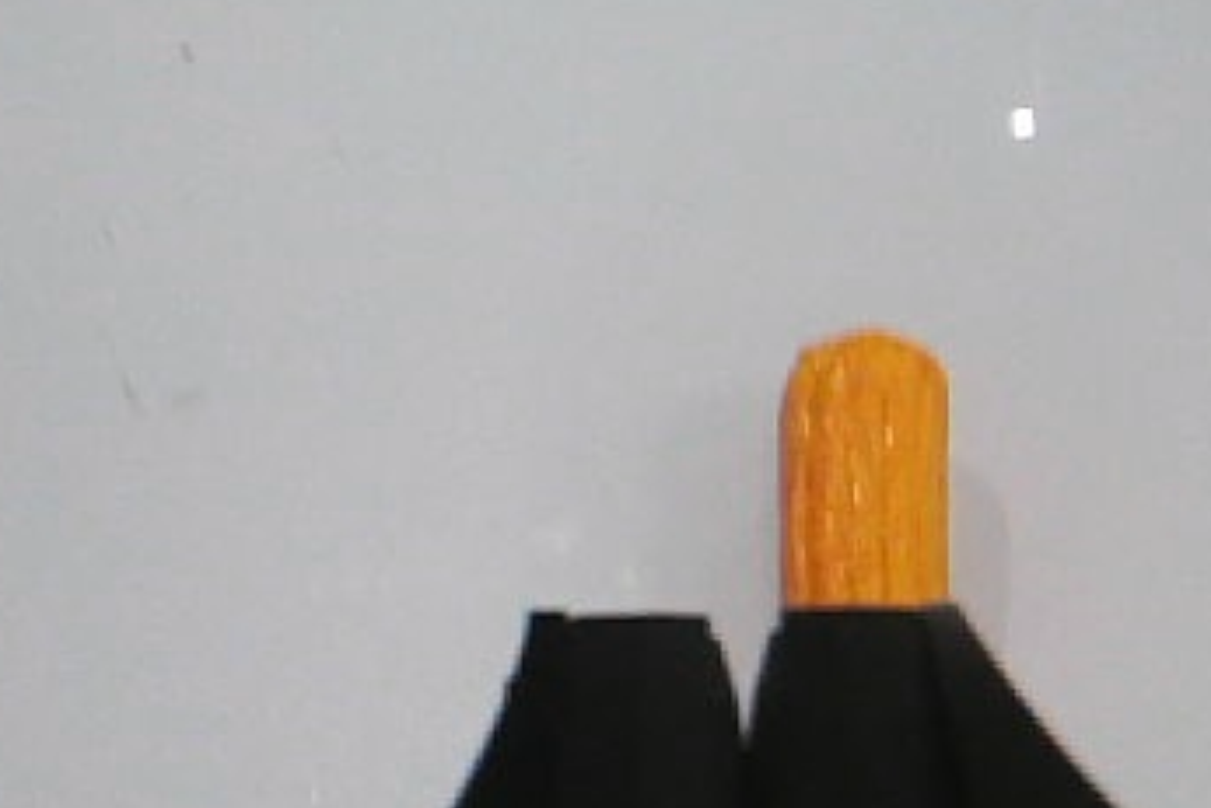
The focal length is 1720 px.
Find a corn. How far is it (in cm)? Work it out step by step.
Location: (866, 393)
Endpoints: (782, 470), (946, 470)
Size in pixels = 946 − 782 = 164 px
Real size ≈ 4.2 cm
Depth = focal length × real size ÷ size in pixels = 1720 × 4.2 ÷ 164 = 44.0 cm
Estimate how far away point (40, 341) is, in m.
0.579
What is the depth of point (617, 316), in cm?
54.7
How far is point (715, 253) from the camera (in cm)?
56.4
